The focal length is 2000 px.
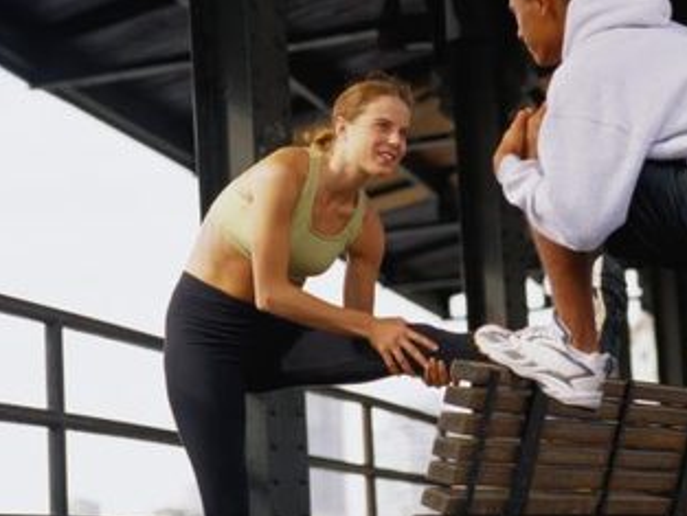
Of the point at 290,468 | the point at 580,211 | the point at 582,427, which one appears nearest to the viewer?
the point at 580,211

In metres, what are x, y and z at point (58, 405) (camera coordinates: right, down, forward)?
(-0.86, 0.44, 6.06)

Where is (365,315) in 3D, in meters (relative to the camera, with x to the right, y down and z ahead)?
(0.05, 0.14, 4.77)

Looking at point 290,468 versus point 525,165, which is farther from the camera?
point 290,468

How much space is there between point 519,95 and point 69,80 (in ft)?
12.3

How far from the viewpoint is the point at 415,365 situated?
15.5ft

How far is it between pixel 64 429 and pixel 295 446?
4.07ft

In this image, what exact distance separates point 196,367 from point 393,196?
1363 cm

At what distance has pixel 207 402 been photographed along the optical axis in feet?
16.2

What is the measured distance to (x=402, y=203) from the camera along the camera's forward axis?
18.8 meters

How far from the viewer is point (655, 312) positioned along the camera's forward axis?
1778cm

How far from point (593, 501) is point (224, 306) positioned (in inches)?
40.6

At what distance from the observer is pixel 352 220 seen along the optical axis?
514cm

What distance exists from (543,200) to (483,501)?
0.81 metres

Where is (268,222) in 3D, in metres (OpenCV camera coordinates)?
(-0.18, -0.08, 4.81)

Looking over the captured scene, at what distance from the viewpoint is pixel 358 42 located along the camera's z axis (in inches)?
573

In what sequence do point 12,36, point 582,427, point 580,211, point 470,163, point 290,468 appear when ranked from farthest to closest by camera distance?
1. point 12,36
2. point 470,163
3. point 290,468
4. point 582,427
5. point 580,211

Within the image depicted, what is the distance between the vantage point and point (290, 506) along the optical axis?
6.93 metres

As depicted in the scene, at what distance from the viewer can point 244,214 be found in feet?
16.3

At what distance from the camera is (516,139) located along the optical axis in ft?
14.1

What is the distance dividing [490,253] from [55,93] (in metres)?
4.49

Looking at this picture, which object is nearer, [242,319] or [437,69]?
[242,319]

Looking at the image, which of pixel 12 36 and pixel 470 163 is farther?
pixel 12 36
